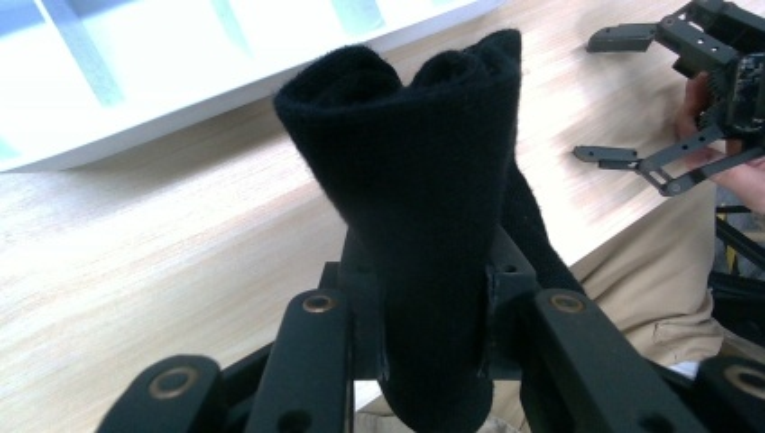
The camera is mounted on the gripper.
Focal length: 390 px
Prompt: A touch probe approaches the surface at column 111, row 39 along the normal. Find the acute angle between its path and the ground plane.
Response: About 88°.

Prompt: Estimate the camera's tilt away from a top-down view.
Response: About 21°.

